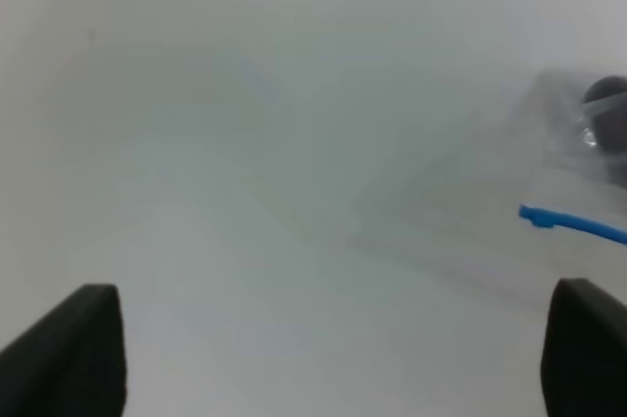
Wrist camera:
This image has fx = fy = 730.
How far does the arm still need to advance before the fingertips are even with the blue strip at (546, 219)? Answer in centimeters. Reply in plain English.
For the fingertips to be even with the blue strip at (546, 219), the arm must advance 27.5 centimeters.
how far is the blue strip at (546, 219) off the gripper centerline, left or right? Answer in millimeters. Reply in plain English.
Lining my fingers up with the blue strip at (546, 219) takes a sideways move of 131 millimeters right.
